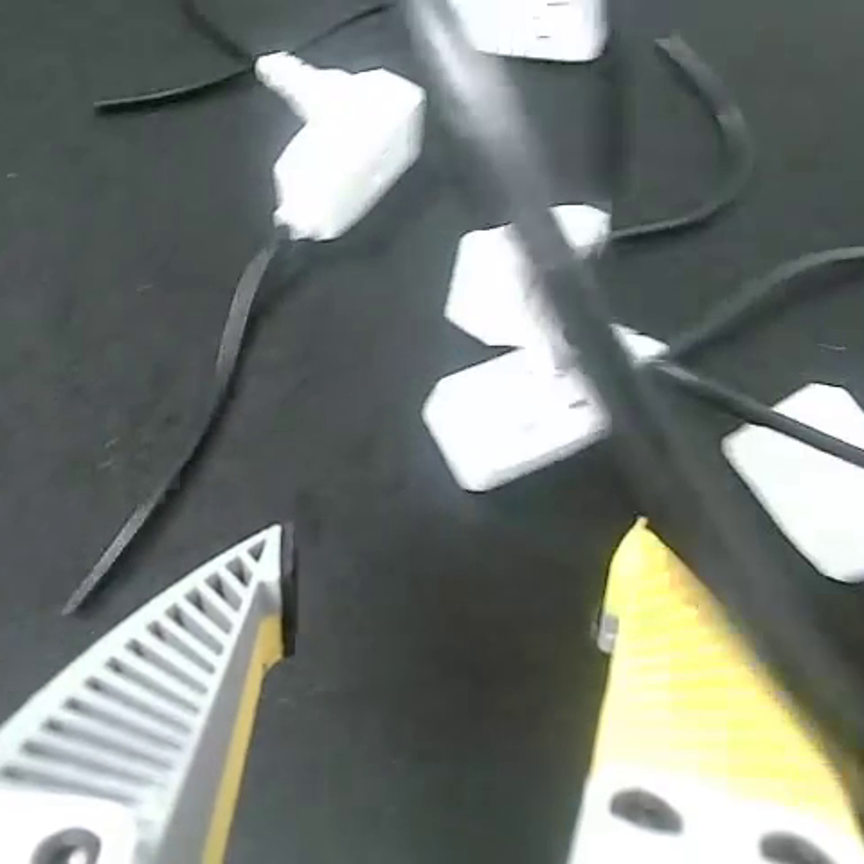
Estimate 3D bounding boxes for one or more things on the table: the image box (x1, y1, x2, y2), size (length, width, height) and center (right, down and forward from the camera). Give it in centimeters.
1. white plastic connector: [256, 54, 425, 241]; [7.1, 4.9, 3.0]; [-2.9, -9.6, 26.3] cm

